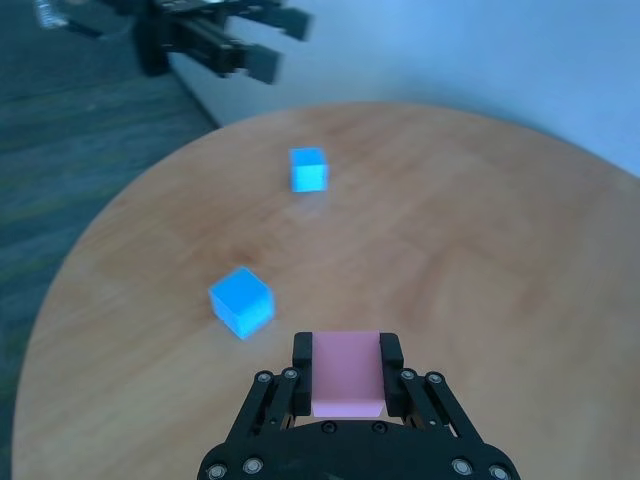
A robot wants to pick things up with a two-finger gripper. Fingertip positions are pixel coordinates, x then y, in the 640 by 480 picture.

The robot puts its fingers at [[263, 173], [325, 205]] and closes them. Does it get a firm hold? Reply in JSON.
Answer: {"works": false, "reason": "slips"}

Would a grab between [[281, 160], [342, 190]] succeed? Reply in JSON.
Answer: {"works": true}

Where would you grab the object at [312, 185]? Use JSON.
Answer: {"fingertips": [[281, 178], [332, 175]]}

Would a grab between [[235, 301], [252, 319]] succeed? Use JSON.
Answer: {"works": false, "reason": "too_narrow"}

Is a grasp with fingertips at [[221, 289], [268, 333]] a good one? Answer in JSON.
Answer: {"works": true}

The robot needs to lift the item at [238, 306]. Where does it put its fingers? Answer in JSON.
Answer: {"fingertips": [[204, 347], [282, 281]]}

